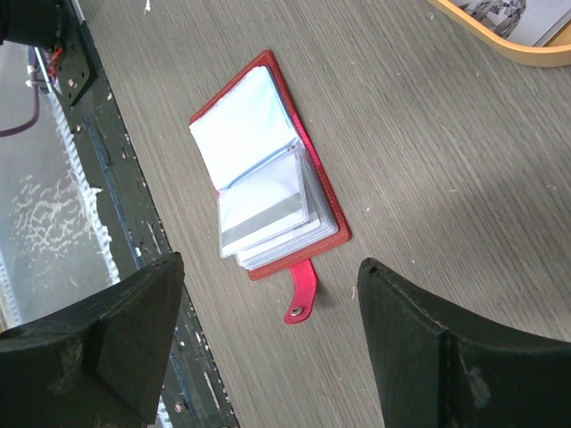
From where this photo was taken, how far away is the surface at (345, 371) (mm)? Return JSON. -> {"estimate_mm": 288}
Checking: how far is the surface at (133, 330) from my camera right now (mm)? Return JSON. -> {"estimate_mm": 99}
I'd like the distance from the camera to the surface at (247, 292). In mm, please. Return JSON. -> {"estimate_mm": 339}
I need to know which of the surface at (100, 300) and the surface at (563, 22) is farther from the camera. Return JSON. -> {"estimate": "surface at (563, 22)"}
